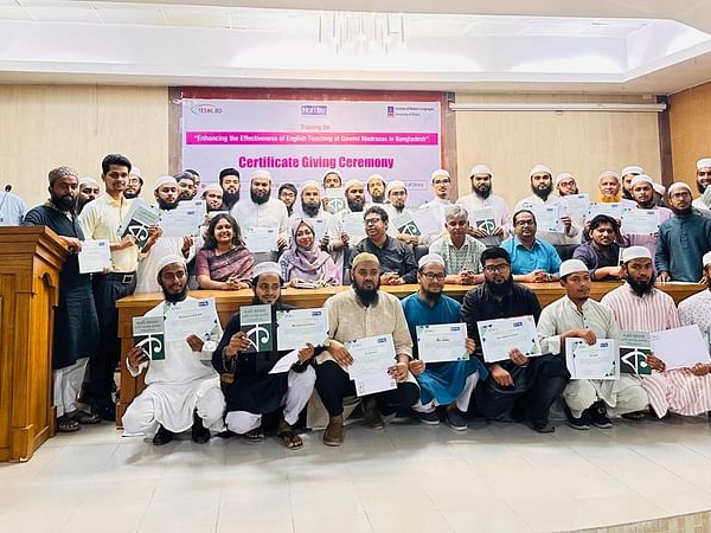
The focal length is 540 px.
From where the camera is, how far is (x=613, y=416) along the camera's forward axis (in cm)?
354

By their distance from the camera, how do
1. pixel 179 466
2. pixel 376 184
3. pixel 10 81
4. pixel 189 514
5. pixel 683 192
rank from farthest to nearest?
pixel 10 81 → pixel 376 184 → pixel 683 192 → pixel 179 466 → pixel 189 514

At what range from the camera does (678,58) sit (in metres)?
6.19

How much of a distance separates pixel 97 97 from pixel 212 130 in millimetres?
1434

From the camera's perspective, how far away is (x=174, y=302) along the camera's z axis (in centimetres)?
331

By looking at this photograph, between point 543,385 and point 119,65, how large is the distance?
226 inches

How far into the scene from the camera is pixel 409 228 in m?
4.30

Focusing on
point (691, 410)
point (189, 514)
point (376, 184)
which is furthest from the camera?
point (376, 184)

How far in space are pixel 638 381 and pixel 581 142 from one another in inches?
193

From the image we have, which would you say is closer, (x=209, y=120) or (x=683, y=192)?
(x=683, y=192)

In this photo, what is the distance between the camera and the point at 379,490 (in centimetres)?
245

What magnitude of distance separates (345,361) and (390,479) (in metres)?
0.74

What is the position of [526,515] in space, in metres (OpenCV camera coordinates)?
(0.69, 1.01, 2.18)

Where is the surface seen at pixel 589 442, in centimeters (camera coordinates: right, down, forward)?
(134, 101, 309)

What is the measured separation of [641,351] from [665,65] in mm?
4653

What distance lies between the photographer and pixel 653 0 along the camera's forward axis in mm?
4504

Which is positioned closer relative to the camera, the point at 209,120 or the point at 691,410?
the point at 691,410

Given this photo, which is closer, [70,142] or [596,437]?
[596,437]

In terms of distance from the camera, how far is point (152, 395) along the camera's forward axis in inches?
123

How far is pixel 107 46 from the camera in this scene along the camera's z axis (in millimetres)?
6264

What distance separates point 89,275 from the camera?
357cm

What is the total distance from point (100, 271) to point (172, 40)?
13.0 feet

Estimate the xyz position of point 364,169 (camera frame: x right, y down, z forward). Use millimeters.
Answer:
(113, -1252, 6993)
